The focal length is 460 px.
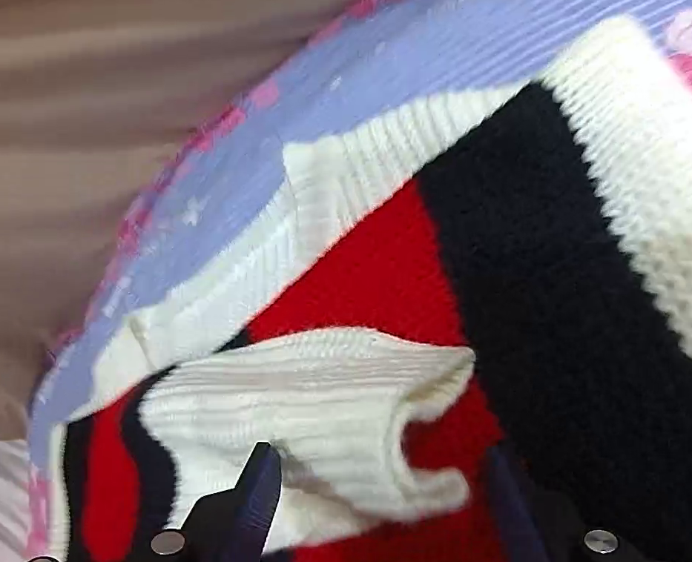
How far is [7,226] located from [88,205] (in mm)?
117

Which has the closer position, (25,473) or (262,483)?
(262,483)

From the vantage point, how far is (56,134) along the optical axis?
371 millimetres

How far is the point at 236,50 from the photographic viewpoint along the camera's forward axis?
1.129 ft

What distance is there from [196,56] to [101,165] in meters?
0.153

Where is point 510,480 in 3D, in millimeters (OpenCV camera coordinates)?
(34, 41, 84)

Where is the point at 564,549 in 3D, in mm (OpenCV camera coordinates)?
(36, 44, 60)

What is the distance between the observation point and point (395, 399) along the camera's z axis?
0.124 m

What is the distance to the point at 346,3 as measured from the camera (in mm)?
312

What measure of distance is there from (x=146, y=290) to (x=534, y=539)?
29.3 cm

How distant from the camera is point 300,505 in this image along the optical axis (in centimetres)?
13.4

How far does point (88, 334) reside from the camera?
0.362m

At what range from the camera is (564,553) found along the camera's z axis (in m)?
0.059

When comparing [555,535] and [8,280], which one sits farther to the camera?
[8,280]

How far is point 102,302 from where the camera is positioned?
0.364 meters

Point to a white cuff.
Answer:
[332,428]

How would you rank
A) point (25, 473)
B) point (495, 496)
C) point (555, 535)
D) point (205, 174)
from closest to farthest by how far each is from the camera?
point (555, 535)
point (495, 496)
point (205, 174)
point (25, 473)
